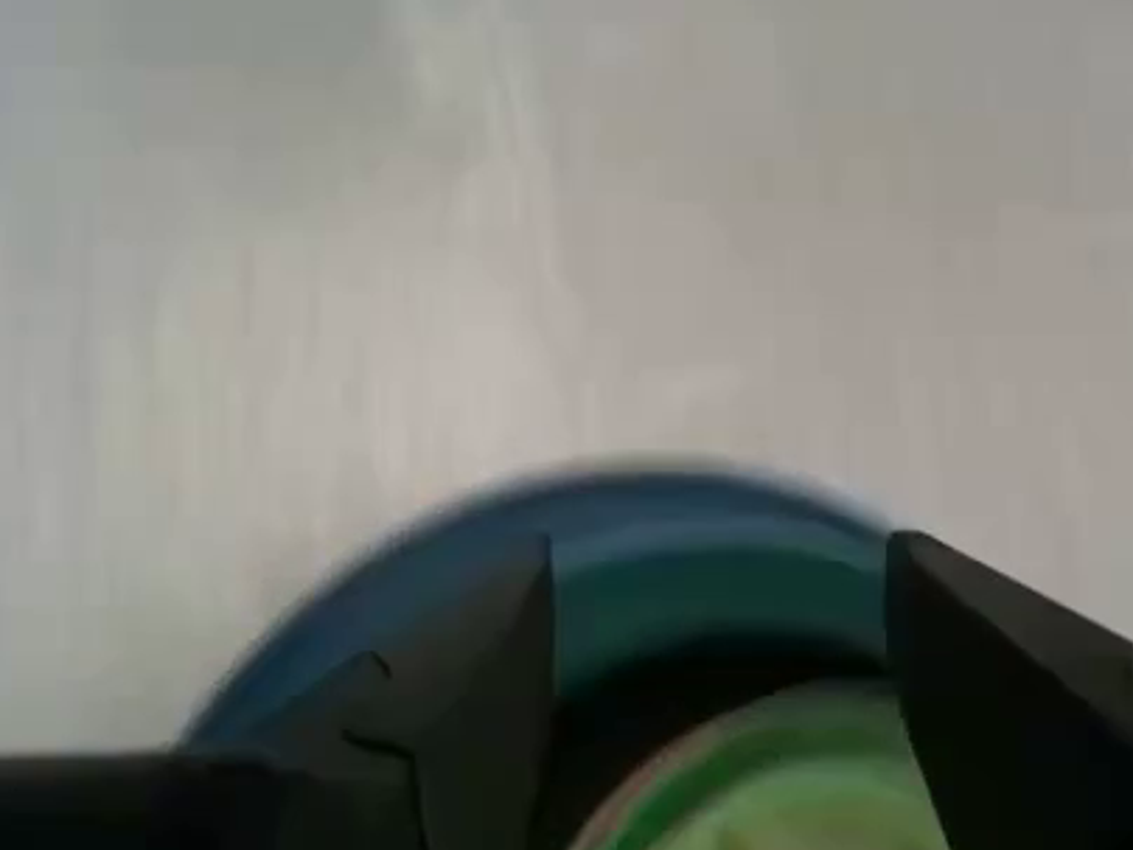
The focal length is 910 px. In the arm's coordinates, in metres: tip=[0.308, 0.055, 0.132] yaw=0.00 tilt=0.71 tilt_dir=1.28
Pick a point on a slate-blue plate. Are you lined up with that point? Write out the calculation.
Slate-blue plate: at (587, 511)
Spot straight below the gripper: (577, 665)
Error right in the picture ≈ 0.004 m
Error up in the picture ≈ 0.041 m
Picture right, in the arm's axes = (cos(yaw), sin(yaw)) = (cos(0.00), sin(0.00)) = (1.000, 0.000)
Picture up, in the arm's axes = (-sin(yaw), cos(yaw)) = (0.000, 1.000)
Move = error right · picture right + error up · picture up = 0.004 · (1.000, 0.000) + 0.041 · (0.000, 1.000) = (0.004, 0.041) m
Goal = tip + move = (0.308, 0.055) + (0.004, 0.041) = (0.312, 0.096) m
Length of the move = √(0.004² + 0.041²) = 0.041 m
Lined up (within 0.02 m)? 0.041 ≥ 0.02, so no
